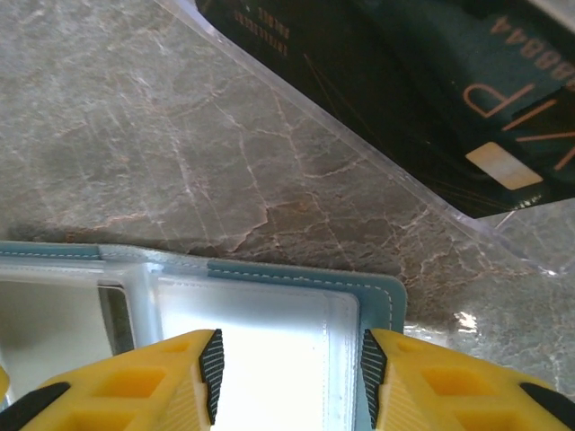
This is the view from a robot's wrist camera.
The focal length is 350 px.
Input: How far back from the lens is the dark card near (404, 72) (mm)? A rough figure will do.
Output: 57 millimeters
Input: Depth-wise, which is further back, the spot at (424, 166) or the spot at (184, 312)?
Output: the spot at (184, 312)
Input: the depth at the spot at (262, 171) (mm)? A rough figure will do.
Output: 101 millimeters
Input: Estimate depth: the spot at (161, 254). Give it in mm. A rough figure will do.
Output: 114 millimeters
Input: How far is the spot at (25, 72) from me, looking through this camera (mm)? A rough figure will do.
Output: 112 millimeters
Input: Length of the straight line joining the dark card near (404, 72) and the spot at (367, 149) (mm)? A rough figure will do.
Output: 36 millimeters
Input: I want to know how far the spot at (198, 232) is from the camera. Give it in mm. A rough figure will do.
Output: 112 millimeters
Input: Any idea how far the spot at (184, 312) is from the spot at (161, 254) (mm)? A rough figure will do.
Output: 20 millimeters
